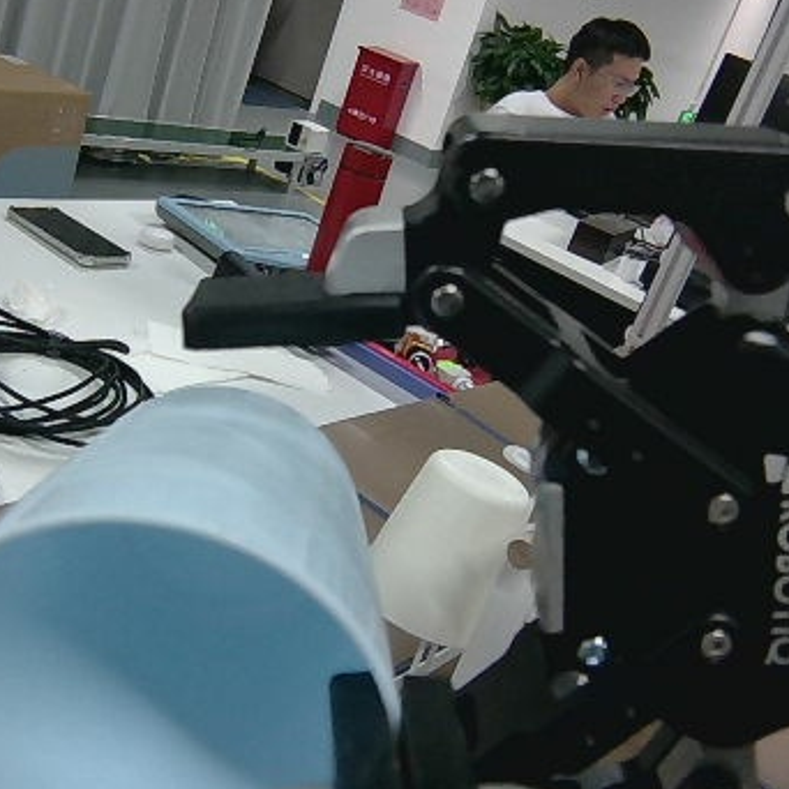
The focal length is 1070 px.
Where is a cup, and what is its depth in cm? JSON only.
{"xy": [439, 550], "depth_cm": 54.1}
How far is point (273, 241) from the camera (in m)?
1.502
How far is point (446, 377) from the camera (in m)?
1.247
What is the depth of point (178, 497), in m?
0.165
